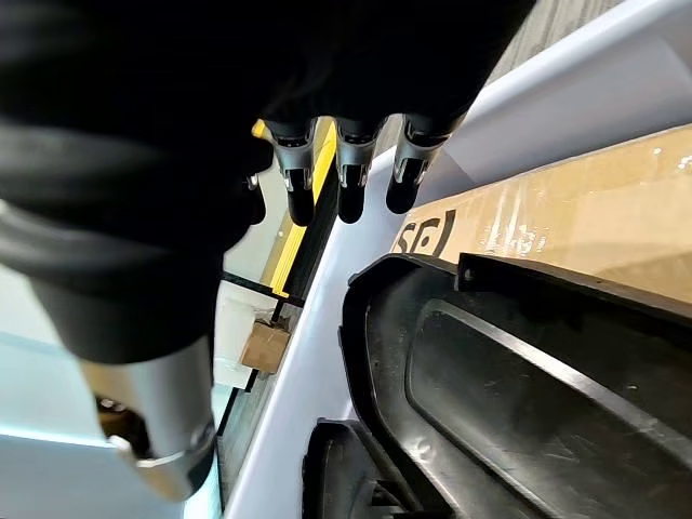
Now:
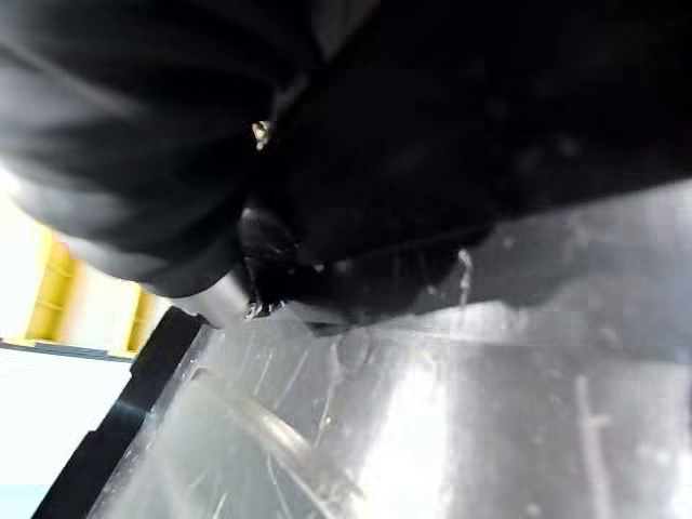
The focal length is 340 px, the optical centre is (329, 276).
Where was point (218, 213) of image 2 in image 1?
on the gripper
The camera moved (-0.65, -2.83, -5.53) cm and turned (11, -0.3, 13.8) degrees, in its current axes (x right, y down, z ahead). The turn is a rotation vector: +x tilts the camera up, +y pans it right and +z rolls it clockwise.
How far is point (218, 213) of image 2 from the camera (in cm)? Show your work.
In image 1: it moves with the camera, so can't triangulate
Depth by eye: about 8.6 cm
